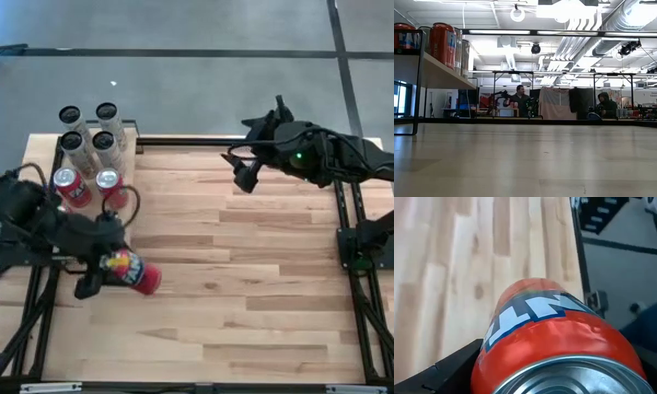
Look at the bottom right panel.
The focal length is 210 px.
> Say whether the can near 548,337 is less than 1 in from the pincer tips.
No
